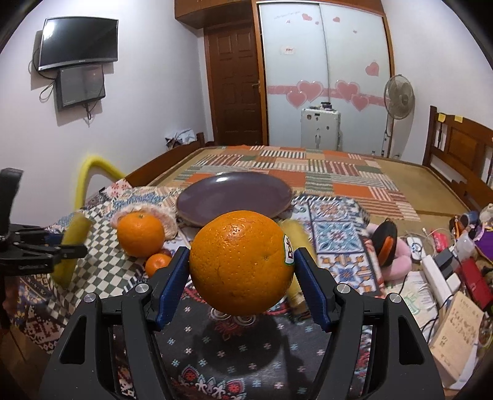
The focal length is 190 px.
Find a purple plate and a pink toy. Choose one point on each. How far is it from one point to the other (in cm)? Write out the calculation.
Purple plate: at (234, 197), depth ≈ 34.0 cm
Pink toy: at (398, 268), depth ≈ 30.9 cm
Offset across the image ≈ 40.8 cm
Depth offset = 34.0 - 30.9 = 3.1 cm
Distance = sqrt(offset across the image^2 + depth offset^2) = sqrt(40.8^2 + 3.1^2) = 40.9 cm
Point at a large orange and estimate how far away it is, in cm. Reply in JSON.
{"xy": [242, 262], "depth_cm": 9.3}
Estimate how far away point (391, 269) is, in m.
0.313
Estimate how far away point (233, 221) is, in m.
0.109
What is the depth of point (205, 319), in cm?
15.1
